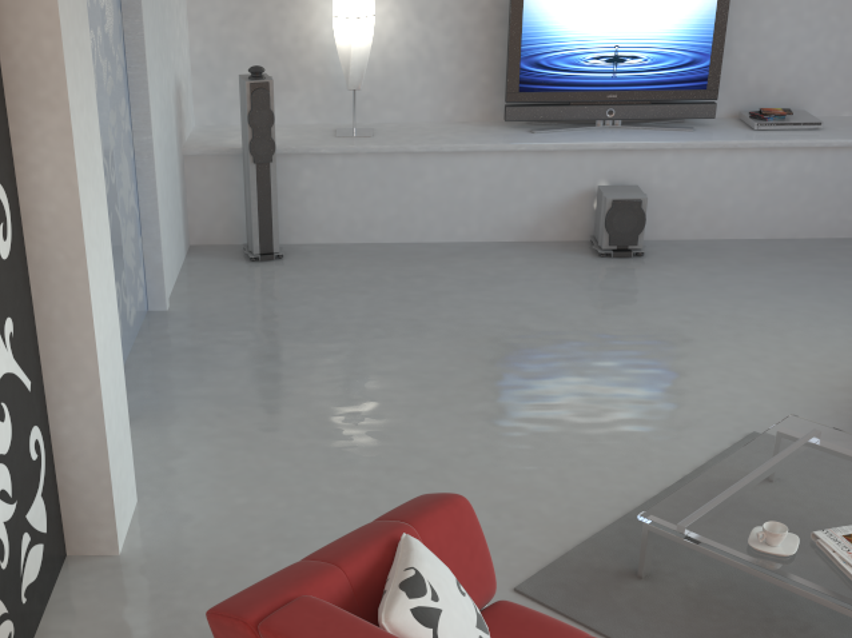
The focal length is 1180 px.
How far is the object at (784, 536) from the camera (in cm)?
387.2
